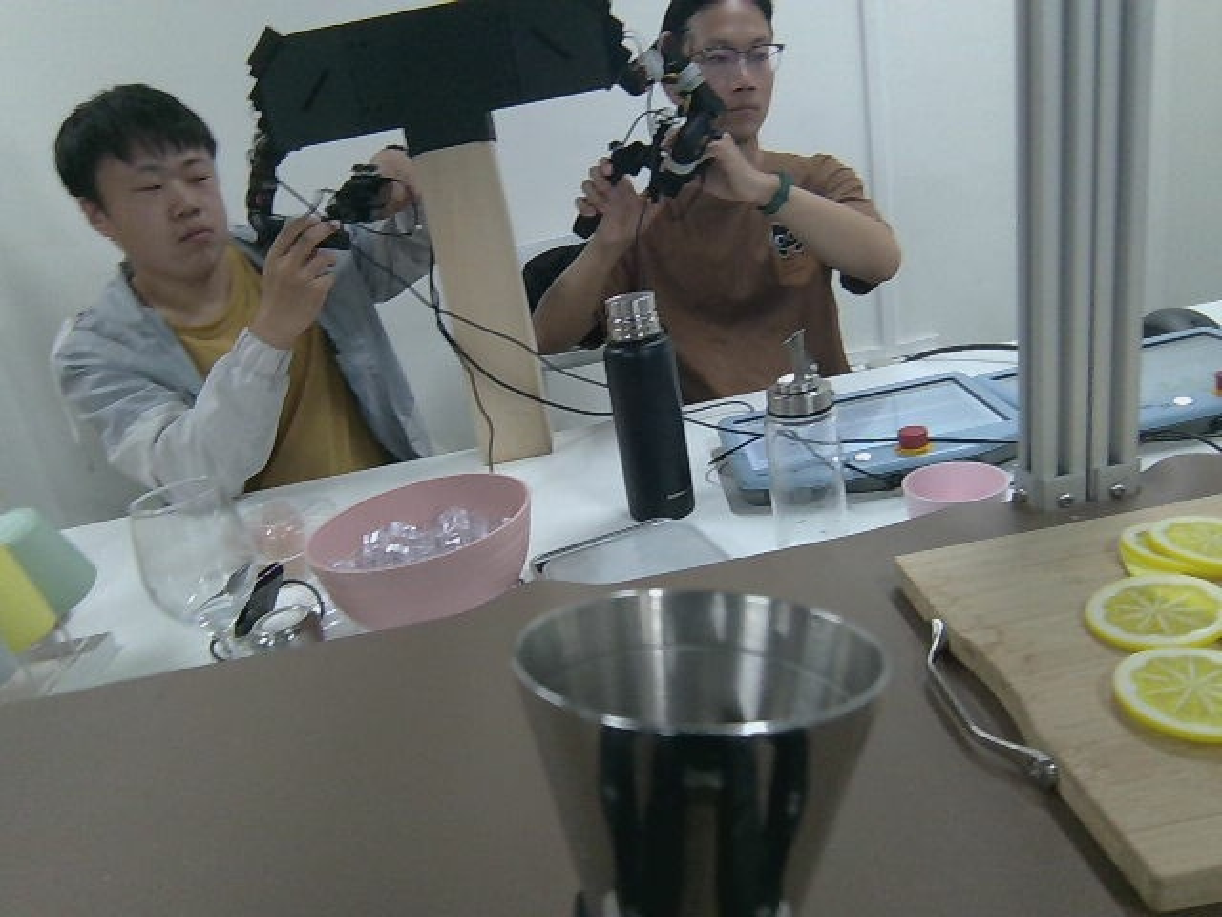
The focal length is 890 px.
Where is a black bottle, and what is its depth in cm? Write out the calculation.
Pixel: (638, 354)
Endpoints: (628, 293), (664, 515)
Size in pixels = sqrt((664 - 628)**2 + (515 - 293)**2) = 225 px
True size ~ 22.0 cm
Distance = focal length * true size / size in pixels = 890 * 22.0 / 225 = 87.0 cm
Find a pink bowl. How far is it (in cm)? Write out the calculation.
Pixel: (447, 583)
Endpoints: (315, 574), (528, 527)
Size in pixels = sqrt((528 - 315)**2 + (574 - 527)**2) = 218 px
True size ~ 16.6 cm
Distance = focal length * true size / size in pixels = 890 * 16.6 / 218 = 67.8 cm
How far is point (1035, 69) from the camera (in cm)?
47.0
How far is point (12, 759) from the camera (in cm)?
53.3
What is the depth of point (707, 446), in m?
1.031
